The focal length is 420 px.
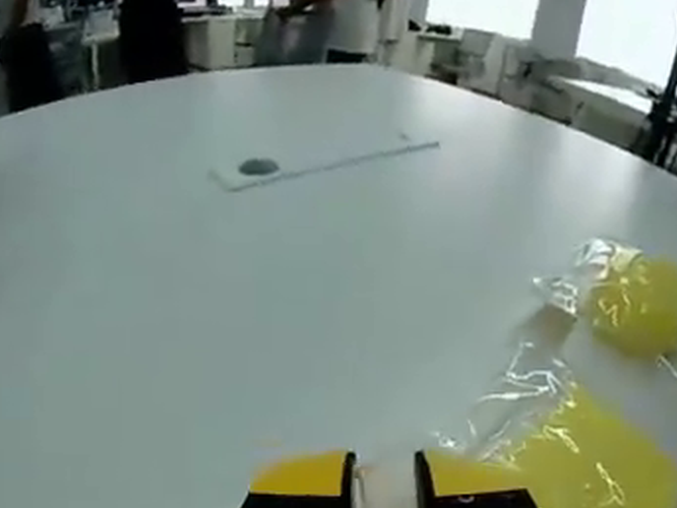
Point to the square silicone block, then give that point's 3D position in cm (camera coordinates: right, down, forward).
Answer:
[597, 469], at (9.1, 7.8, 11.3)

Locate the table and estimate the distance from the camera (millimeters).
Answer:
(101,317), 218 millimeters

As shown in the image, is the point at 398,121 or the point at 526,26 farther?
the point at 526,26

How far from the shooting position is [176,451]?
0.157 m

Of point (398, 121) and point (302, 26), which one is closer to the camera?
point (398, 121)

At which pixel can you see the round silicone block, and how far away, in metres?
(644, 302), 0.209 metres

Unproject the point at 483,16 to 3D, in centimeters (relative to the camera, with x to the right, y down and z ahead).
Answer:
(178.8, -308.7, 452.8)

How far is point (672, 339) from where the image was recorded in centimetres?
20.7

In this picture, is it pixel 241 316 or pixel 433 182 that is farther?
pixel 433 182

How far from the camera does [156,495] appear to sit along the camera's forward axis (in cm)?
13.8

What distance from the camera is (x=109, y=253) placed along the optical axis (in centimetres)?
27.2

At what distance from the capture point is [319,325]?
231 millimetres

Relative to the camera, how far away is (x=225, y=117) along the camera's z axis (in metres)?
0.567

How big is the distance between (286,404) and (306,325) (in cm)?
5.5

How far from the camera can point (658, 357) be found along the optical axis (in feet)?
0.701

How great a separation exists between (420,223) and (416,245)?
35mm

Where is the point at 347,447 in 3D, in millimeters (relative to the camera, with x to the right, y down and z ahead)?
(2, 84, 167)

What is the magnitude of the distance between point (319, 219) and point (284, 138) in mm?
204

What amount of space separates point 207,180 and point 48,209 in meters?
0.162

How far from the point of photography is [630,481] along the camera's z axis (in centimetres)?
10.6
